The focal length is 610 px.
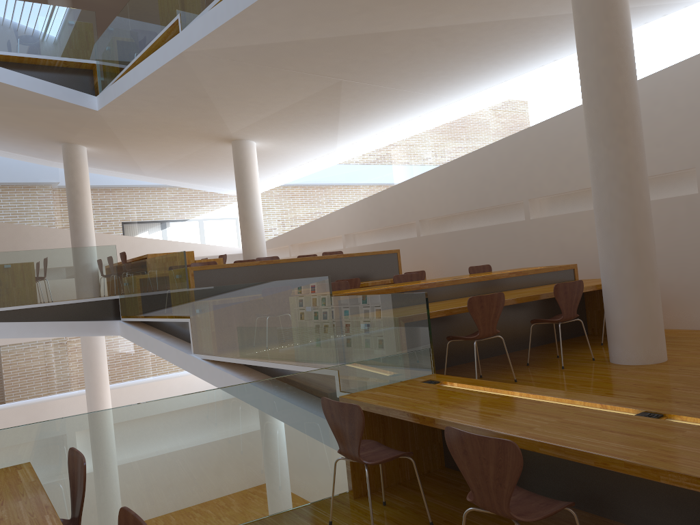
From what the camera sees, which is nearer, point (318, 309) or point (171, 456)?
point (171, 456)

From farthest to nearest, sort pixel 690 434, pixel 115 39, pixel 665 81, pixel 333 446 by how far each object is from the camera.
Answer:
pixel 115 39 → pixel 665 81 → pixel 333 446 → pixel 690 434

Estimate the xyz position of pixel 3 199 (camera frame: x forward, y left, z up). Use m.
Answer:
(12.53, 7.17, 1.31)

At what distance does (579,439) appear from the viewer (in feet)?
7.71

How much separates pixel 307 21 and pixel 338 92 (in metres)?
2.27

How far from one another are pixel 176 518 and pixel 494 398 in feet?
5.86

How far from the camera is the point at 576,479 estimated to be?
312 cm

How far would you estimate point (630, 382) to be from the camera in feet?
13.8

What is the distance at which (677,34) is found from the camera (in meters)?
6.24

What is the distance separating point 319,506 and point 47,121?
8.94 m

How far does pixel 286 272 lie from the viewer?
790 cm

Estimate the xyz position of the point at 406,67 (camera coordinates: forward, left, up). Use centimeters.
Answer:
(736, -69, 237)

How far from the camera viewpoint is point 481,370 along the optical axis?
5182 millimetres

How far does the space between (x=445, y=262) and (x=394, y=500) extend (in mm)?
6030

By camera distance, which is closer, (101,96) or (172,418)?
(172,418)

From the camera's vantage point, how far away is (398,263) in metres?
8.92

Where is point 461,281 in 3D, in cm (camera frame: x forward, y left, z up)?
(572, -106, -18)

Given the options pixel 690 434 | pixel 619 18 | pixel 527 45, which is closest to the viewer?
pixel 690 434

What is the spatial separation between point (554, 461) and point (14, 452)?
8.87 feet

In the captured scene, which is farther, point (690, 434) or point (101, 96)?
point (101, 96)

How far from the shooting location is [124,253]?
9709mm

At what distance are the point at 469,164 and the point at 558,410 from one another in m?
6.26

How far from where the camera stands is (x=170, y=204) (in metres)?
14.4
